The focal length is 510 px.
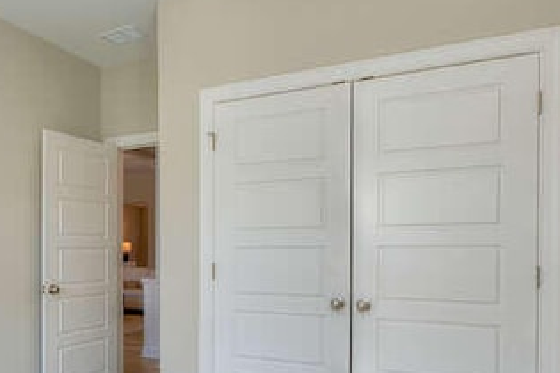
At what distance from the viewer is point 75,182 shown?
12.3 feet

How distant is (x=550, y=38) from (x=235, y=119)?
1.50 m

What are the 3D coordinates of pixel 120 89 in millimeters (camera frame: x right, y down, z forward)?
(-1396, -834, 4296)

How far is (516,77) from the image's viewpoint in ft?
8.62

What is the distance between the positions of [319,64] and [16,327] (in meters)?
2.63

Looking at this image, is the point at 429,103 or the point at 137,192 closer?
the point at 429,103

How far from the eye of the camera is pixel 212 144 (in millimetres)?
3078

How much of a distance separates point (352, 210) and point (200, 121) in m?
1.07

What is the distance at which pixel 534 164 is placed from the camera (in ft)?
8.37

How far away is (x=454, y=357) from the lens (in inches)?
100

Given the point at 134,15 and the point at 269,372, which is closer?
the point at 269,372

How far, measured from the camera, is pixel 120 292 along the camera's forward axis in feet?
13.5

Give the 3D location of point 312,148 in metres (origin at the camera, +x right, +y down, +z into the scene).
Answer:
(0.15, -0.19, 2.88)

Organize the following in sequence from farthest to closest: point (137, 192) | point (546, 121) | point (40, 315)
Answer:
1. point (137, 192)
2. point (40, 315)
3. point (546, 121)

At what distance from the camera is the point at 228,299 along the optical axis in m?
2.94

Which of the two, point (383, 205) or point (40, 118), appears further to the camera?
point (40, 118)

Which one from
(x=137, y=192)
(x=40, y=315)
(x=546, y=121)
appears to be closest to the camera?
(x=546, y=121)

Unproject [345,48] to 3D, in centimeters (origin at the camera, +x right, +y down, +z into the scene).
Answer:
(31, -71, 290)

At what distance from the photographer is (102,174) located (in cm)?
405

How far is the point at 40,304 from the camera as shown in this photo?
3.42 meters

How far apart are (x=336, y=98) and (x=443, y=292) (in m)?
1.12

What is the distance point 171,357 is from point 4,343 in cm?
122

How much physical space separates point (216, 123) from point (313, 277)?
1086 mm
